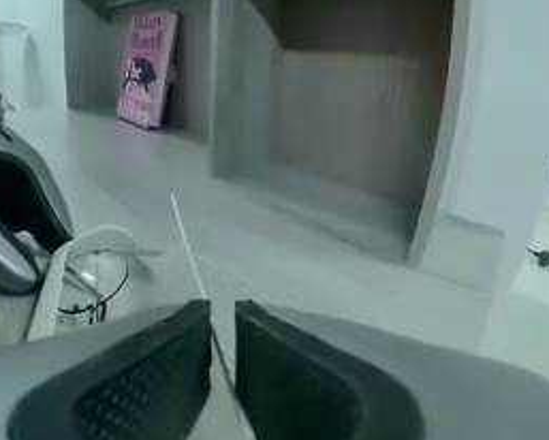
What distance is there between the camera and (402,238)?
31.2cm

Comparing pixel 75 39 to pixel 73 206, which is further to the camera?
pixel 75 39

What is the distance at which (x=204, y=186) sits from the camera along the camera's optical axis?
38.1 cm

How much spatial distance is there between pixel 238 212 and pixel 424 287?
185 millimetres

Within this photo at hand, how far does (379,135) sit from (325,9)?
17.5 cm

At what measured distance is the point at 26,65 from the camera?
1.540 m

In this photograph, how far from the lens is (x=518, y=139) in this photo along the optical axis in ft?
0.949

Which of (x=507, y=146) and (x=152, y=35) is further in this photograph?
(x=152, y=35)

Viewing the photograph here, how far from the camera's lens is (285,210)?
13.59 inches

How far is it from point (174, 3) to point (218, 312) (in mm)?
601

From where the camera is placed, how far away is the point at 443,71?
304mm

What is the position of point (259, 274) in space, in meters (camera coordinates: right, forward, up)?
(-0.011, 0.248, -0.041)

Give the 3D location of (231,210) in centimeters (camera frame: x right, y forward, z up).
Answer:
(-4.4, 33.4, 0.9)

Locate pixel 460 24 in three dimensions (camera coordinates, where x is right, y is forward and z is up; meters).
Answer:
(0.133, 0.182, 0.125)

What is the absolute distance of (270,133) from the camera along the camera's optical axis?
1.523ft

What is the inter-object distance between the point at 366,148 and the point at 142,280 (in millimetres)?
301

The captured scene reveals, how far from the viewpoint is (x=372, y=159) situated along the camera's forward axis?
39.3 centimetres

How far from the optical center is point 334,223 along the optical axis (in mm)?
328

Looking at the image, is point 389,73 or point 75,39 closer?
point 389,73

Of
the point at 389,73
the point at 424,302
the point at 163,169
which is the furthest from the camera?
the point at 163,169

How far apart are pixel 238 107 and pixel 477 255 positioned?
0.312 metres

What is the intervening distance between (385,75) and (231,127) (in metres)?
0.198

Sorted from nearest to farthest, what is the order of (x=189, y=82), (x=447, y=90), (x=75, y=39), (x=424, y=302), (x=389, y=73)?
(x=447, y=90) < (x=424, y=302) < (x=389, y=73) < (x=189, y=82) < (x=75, y=39)
